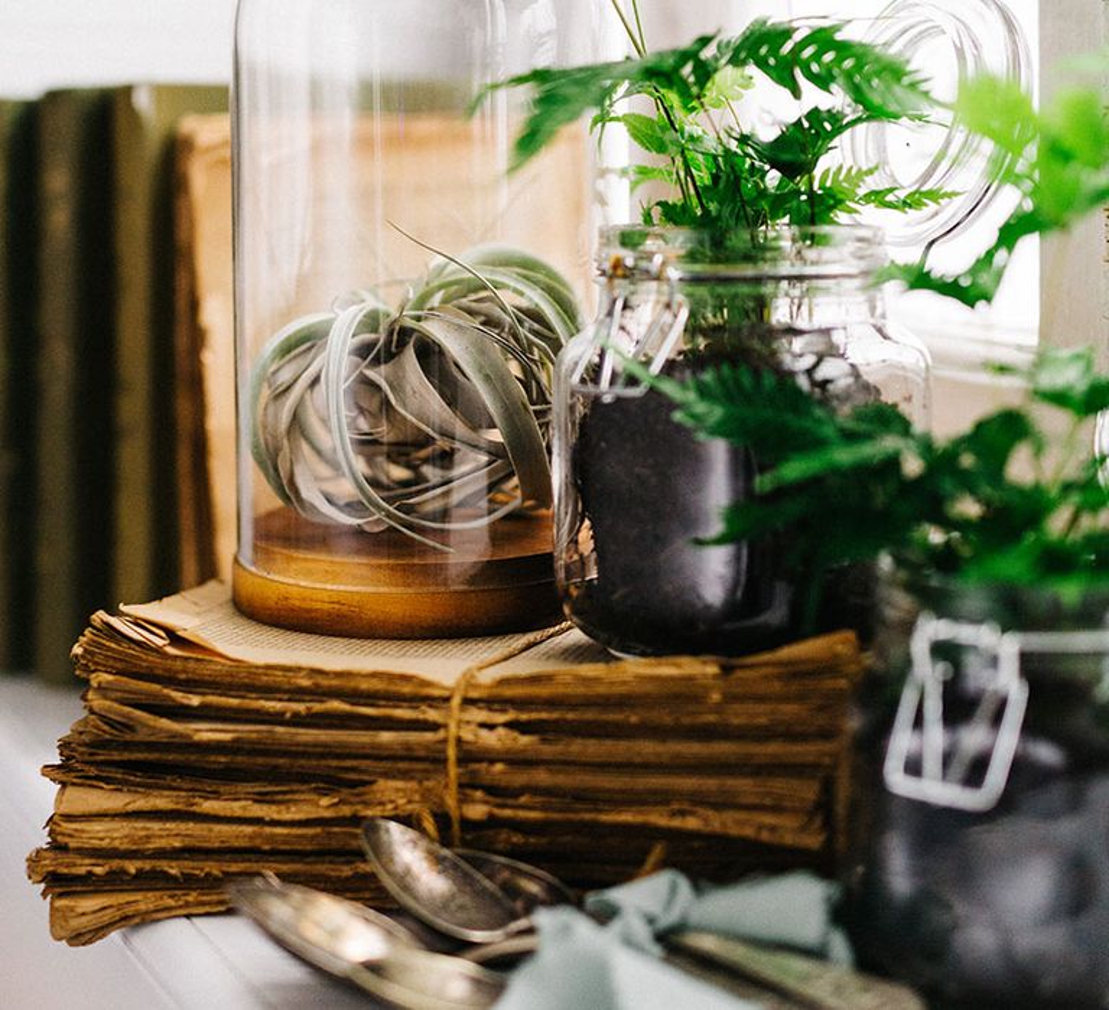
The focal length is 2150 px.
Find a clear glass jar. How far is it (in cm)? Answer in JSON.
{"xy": [686, 475], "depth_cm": 56.5}
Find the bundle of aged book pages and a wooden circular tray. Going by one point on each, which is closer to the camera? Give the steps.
Bundle of aged book pages: pixel (422, 755), depth ≈ 58.2 cm
Wooden circular tray: pixel (397, 580), depth ≈ 66.0 cm
Comparison: 58.2 < 66.0
Answer: bundle of aged book pages
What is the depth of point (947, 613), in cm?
48.0
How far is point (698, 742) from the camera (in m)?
0.554
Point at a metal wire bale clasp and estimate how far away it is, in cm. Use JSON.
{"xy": [972, 733], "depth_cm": 47.7}
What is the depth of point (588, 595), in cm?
60.5
